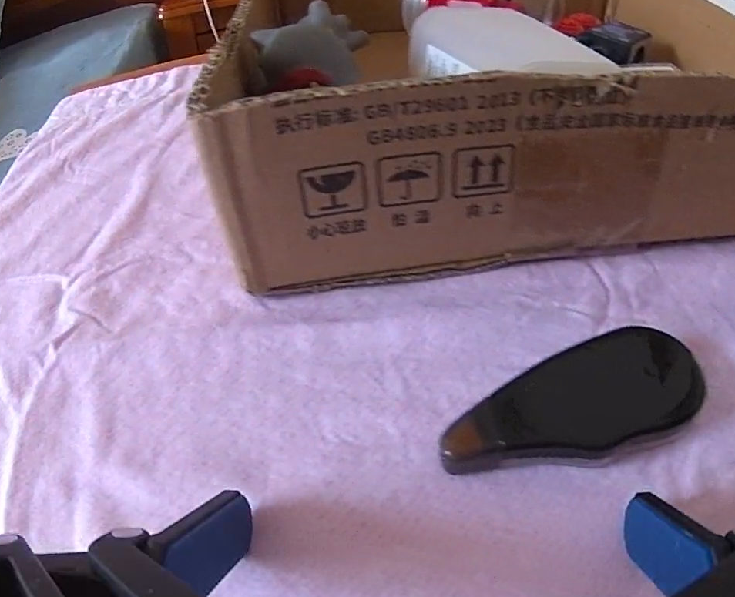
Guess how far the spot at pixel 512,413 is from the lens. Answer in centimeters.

About 16 cm

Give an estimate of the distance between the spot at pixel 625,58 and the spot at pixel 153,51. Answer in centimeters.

About 77 cm

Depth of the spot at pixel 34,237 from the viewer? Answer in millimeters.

About 261 mm

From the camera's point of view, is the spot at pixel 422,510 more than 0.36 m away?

No

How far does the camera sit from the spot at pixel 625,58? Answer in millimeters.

About 279 mm

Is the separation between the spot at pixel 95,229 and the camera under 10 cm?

No

